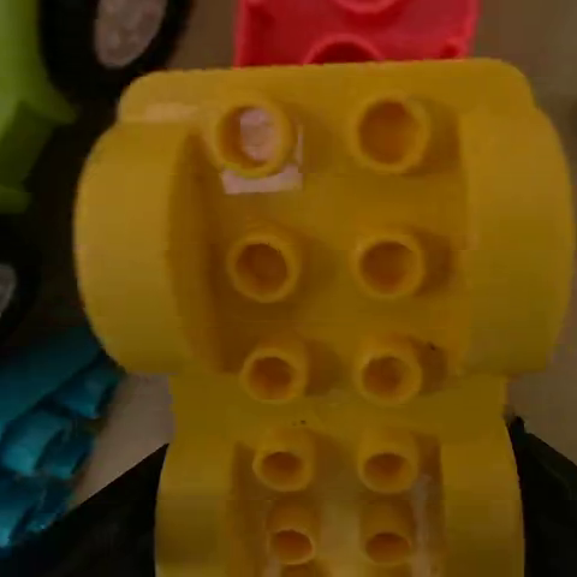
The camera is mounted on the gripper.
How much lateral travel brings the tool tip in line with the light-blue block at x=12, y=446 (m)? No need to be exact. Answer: left by 0.05 m
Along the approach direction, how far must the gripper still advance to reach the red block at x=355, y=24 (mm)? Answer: 6 mm
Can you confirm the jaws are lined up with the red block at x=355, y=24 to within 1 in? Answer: no
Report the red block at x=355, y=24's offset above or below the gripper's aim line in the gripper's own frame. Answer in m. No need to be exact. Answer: up by 0.08 m
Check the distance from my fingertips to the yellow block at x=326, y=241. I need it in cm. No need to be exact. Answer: 5 cm
